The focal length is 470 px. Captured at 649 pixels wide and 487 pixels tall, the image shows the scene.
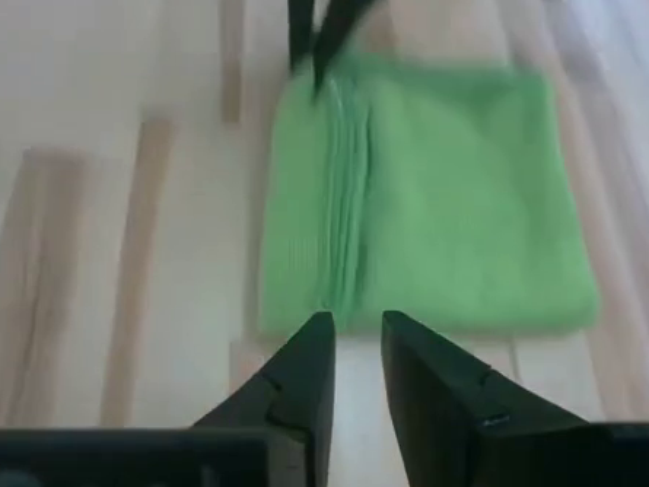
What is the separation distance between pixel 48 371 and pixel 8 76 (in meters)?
0.126

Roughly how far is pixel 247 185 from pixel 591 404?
186 mm

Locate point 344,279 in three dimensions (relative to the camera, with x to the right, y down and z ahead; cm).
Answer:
(0.8, 1.5, 20.0)

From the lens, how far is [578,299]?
0.791 ft

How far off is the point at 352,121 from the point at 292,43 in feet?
0.153

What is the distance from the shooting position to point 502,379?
72 millimetres

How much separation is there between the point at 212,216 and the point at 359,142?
8.3 centimetres

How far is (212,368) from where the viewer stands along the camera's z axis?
0.173 metres

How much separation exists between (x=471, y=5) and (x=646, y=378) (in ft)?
0.816

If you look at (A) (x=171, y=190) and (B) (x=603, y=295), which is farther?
(B) (x=603, y=295)

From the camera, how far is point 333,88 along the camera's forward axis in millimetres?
243

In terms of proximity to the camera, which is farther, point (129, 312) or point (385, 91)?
point (385, 91)

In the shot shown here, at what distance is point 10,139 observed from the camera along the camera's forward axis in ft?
0.602

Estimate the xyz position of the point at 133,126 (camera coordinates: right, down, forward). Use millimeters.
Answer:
(-83, -51, 203)

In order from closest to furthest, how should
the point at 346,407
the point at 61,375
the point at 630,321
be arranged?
1. the point at 61,375
2. the point at 346,407
3. the point at 630,321

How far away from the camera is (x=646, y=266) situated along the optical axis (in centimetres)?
26.8

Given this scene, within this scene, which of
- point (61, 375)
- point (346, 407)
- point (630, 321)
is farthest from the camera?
point (630, 321)

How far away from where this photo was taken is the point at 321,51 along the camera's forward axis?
0.227 meters

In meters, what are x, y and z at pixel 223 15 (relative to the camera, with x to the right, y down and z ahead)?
(-0.053, -0.119, 0.245)

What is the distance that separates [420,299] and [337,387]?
55 millimetres

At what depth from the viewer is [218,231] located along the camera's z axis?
19.5 centimetres

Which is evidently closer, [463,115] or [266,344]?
[266,344]

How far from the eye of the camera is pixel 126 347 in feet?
0.546
